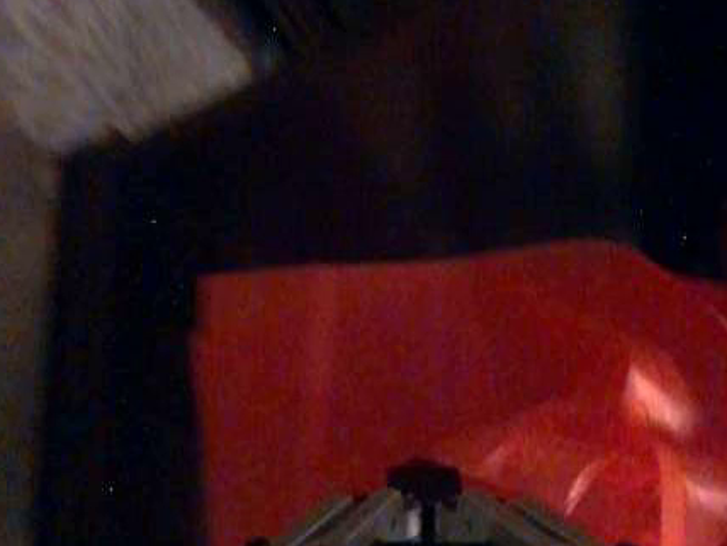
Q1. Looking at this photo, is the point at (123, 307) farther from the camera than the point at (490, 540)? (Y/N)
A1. Y.

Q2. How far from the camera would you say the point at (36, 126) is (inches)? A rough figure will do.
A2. About 22 inches.

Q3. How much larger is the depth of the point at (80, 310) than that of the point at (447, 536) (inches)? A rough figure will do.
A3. About 13 inches.

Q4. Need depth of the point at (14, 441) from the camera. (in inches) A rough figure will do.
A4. About 19 inches.

